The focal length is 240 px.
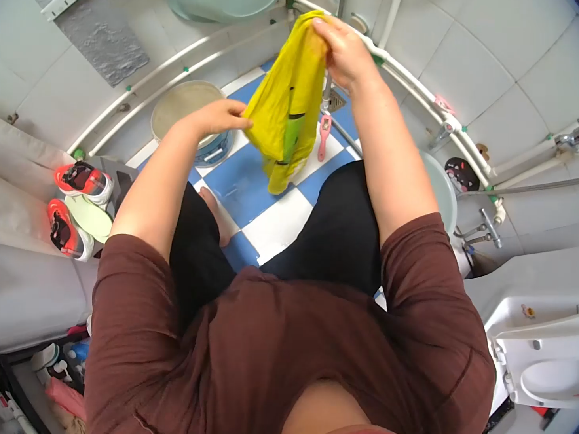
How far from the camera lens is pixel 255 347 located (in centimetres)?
22.5

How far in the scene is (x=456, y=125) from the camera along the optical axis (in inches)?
21.28

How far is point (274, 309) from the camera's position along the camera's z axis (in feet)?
0.934

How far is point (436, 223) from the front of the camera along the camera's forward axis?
29.9 centimetres

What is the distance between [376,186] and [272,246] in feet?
1.831

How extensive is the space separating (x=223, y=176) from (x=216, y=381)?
2.697 ft

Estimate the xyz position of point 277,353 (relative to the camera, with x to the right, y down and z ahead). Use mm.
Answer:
(-10, 137, 217)

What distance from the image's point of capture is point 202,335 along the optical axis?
0.854 feet

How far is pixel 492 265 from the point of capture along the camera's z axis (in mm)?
628

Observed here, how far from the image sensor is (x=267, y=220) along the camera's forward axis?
0.842m

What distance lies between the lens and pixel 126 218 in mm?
261

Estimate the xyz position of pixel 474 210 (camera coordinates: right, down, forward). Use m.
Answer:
(0.648, -0.021, 0.671)

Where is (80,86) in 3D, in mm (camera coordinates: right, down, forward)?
(-710, -462, 516)

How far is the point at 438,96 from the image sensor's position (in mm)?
545

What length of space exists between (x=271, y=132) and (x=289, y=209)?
43.6cm

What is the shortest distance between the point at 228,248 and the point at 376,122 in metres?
0.669
